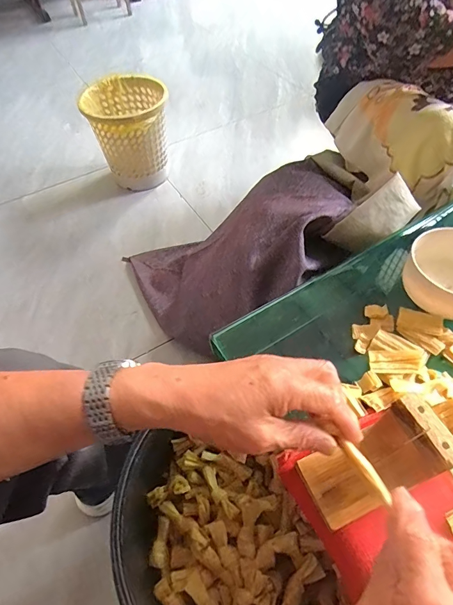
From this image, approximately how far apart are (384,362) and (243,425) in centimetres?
22.6

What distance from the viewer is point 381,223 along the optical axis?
0.592 metres

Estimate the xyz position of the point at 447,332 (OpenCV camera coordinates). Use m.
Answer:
(0.252, 0.035, 0.430)

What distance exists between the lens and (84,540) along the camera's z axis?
70.4 centimetres

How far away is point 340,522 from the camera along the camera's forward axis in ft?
1.037

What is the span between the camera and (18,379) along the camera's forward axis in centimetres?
28.5

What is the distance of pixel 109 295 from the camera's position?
102.3 centimetres

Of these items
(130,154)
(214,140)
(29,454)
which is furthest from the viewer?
(214,140)

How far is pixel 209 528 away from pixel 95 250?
875 millimetres

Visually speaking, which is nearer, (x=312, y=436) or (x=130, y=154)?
(x=312, y=436)

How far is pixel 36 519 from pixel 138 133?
3.323ft

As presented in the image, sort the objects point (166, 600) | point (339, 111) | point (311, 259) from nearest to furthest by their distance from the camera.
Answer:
point (166, 600)
point (311, 259)
point (339, 111)

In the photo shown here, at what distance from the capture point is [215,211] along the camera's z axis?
124.5 centimetres

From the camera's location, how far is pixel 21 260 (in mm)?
1058

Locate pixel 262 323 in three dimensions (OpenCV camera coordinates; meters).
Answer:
(0.047, 0.027, 0.494)

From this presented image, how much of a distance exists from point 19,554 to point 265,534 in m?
0.539

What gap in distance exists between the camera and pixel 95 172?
134.8 cm

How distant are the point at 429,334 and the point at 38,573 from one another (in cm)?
78.0

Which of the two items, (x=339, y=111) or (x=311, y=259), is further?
(x=339, y=111)

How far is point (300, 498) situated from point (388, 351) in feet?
0.599

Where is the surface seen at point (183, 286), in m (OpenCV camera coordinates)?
(-0.104, -0.040, 0.920)

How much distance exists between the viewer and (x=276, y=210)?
695 mm

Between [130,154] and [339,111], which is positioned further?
[130,154]
